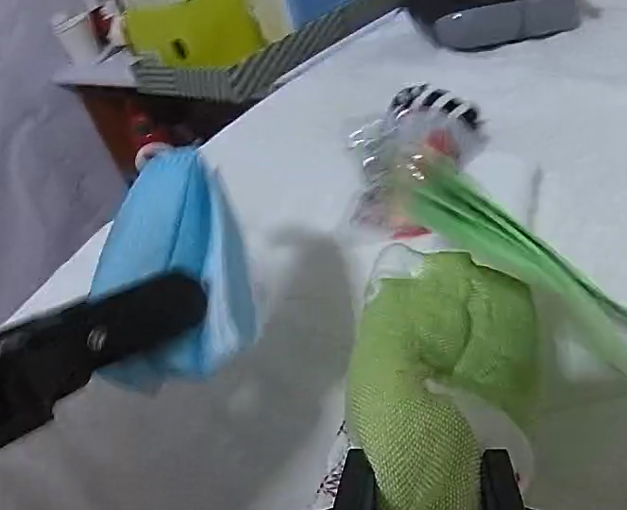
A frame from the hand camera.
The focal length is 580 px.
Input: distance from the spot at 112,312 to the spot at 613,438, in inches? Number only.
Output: 6.6
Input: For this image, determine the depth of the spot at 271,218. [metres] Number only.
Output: 0.345
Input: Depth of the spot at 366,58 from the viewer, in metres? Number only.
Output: 0.489
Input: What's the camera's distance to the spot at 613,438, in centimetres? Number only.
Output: 17.7
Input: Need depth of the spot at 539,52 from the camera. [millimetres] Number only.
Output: 412
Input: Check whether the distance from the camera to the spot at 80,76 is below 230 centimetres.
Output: Yes
